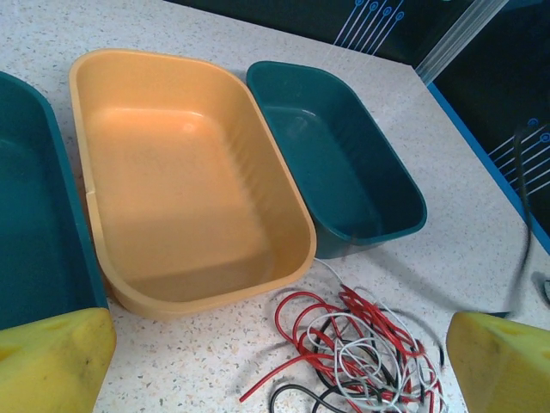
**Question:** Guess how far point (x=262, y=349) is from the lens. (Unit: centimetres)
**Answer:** About 27.3 cm from the camera.

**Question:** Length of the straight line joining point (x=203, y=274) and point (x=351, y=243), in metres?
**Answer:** 0.130 m or so.

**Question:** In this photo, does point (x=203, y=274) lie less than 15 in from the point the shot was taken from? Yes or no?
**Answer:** yes

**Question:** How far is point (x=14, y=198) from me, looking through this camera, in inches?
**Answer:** Estimated at 9.9 in.

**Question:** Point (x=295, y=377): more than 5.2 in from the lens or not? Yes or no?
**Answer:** yes

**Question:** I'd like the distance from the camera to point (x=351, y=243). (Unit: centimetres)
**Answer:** 29.1 cm, roughly.

